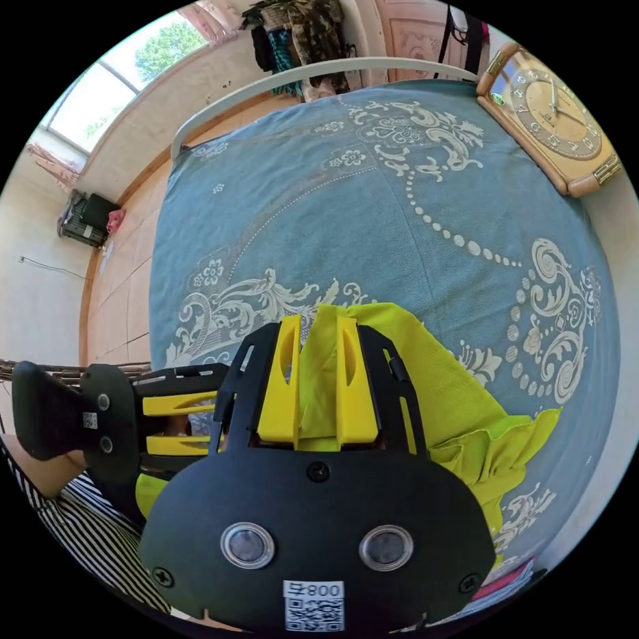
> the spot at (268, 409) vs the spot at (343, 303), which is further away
spot at (343, 303)
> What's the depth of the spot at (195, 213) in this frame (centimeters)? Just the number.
26.3
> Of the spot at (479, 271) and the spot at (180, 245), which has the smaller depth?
spot at (479, 271)
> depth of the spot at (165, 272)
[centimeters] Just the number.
26.3
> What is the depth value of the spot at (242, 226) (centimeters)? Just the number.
23.4
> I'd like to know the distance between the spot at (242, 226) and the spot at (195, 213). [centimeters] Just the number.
12.6
